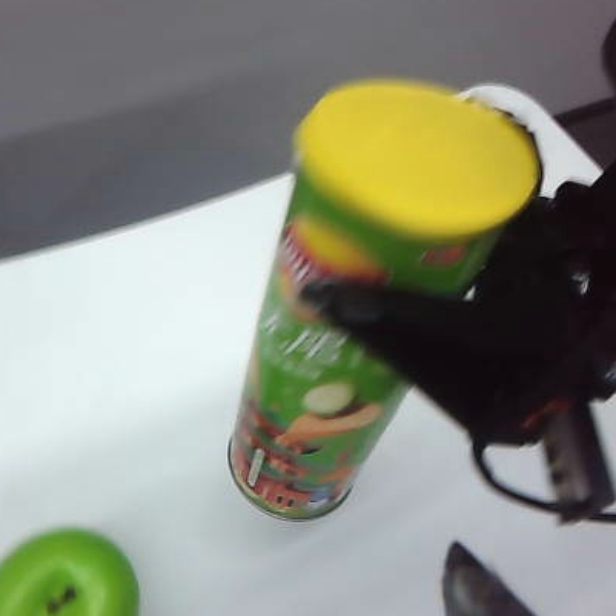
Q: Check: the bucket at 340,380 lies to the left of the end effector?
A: no
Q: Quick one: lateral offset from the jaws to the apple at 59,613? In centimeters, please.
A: left: 7.8 cm
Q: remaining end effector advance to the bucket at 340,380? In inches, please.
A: 5.8 in
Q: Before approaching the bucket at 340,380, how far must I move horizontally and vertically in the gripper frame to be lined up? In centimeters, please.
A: right: 4.6 cm and down: 7.7 cm
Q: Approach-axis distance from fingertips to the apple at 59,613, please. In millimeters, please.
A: 152 mm
